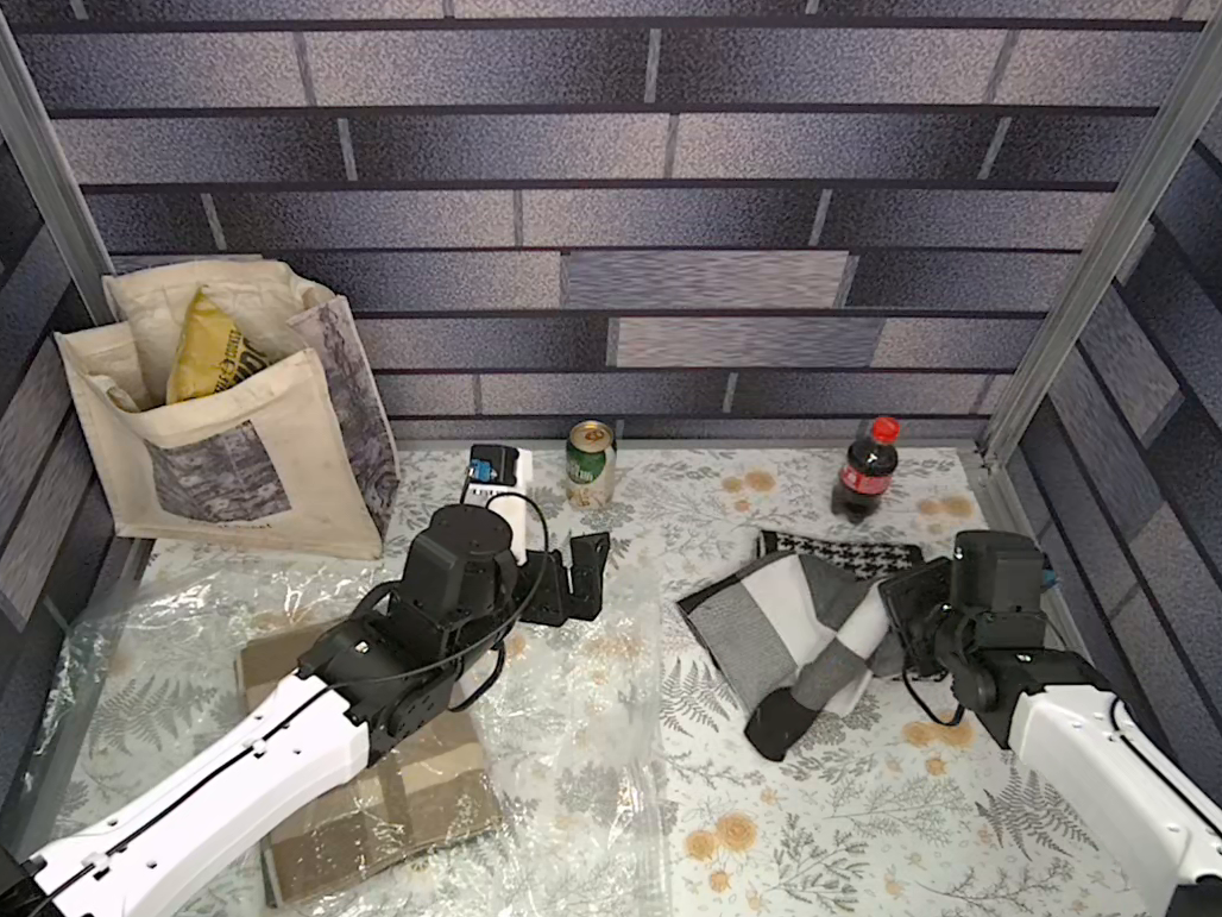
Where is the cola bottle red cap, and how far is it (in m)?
(870, 468), 1.068 m
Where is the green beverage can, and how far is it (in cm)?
(591, 446), 108.6 cm
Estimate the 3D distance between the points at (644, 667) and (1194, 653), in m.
0.567
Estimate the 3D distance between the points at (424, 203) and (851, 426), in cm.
67.8
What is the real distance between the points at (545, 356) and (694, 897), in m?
0.691
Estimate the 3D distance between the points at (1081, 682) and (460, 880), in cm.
55.7
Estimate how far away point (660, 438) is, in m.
1.282
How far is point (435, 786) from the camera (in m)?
0.868
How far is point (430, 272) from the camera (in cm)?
106.6
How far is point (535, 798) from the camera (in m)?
0.911
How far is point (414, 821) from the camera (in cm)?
84.6
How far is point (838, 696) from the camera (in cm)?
93.4
